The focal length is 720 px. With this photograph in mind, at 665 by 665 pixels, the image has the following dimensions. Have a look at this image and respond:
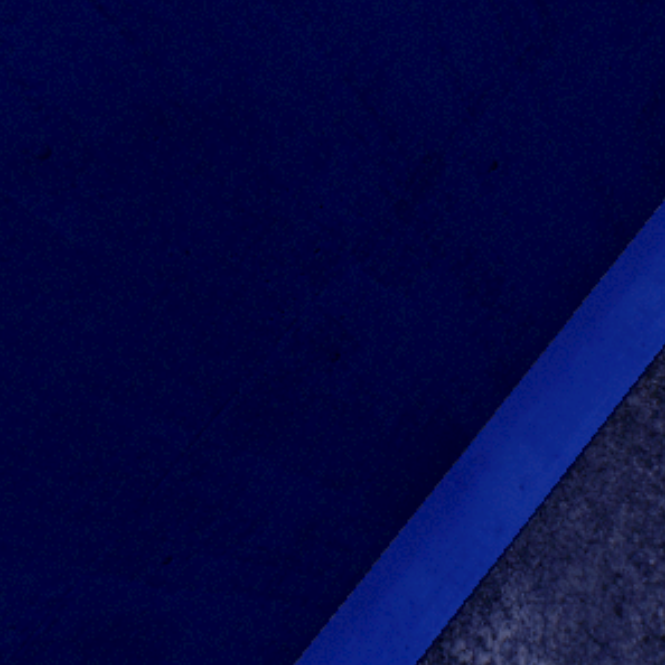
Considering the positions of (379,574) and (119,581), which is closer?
(119,581)

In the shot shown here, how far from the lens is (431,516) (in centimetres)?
413

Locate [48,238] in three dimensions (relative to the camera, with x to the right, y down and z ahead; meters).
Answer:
(-0.77, -0.27, 1.95)

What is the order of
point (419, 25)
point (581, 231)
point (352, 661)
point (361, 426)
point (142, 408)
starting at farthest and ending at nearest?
1. point (352, 661)
2. point (581, 231)
3. point (361, 426)
4. point (142, 408)
5. point (419, 25)

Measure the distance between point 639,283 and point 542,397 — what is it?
84 centimetres

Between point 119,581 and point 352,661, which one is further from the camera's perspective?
point 352,661

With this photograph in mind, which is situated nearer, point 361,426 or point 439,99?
point 439,99

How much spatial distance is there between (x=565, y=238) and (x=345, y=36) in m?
1.91

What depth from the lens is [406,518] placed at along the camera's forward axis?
13.6 ft

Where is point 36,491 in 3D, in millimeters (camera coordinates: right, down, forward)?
(-941, 487, 2434)

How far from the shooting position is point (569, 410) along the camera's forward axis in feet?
12.9

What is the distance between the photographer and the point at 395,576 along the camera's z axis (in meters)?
4.12

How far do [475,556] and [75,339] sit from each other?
2572mm

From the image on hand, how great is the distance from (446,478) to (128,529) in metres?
1.95

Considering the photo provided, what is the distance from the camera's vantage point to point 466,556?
395 centimetres

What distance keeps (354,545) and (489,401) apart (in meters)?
1.04

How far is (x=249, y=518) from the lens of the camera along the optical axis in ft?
10.6

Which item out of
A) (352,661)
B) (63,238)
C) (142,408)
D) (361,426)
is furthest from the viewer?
(352,661)

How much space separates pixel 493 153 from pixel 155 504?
191 cm

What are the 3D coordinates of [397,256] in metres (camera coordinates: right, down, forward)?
(0.27, -0.32, 2.88)

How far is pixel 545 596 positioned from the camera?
373 centimetres

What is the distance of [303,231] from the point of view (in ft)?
8.19

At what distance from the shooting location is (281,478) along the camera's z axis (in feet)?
10.5
